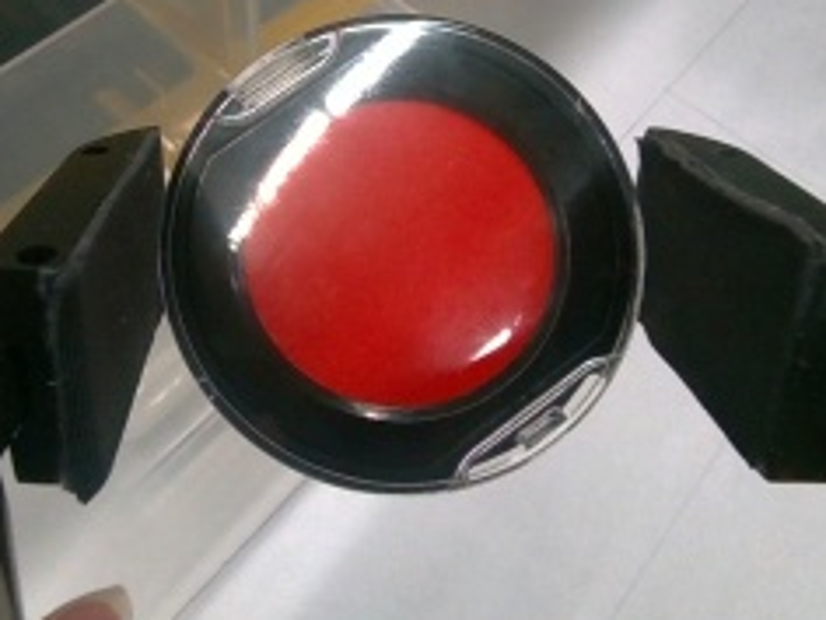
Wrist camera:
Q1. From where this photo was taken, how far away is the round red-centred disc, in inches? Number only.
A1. 3.5

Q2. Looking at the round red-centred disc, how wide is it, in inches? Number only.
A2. 1.4

